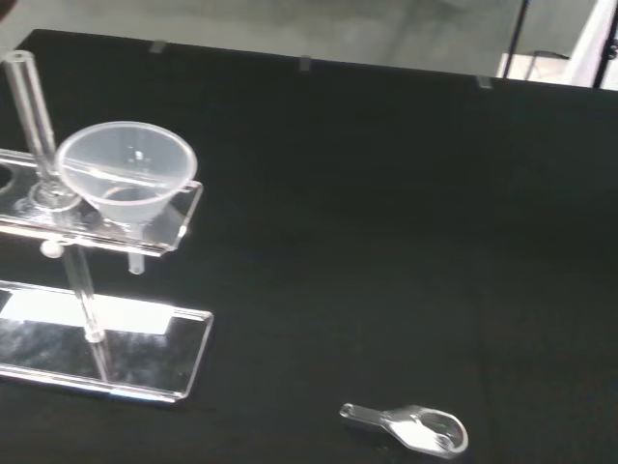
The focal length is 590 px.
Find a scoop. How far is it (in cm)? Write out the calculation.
Position in the image: (416, 430)
Endpoints: (342, 407), (468, 442)
Span in the image = √((468 - 342)² + (442 - 407)²) = 131 px
Physical span ≈ 10.8 cm
Distance from the camera = focal length × physical span / span in the image = 590 × 10.8 / 131 = 48.6 cm
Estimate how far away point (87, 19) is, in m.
1.26
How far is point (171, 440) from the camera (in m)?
0.49
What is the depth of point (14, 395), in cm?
50.9
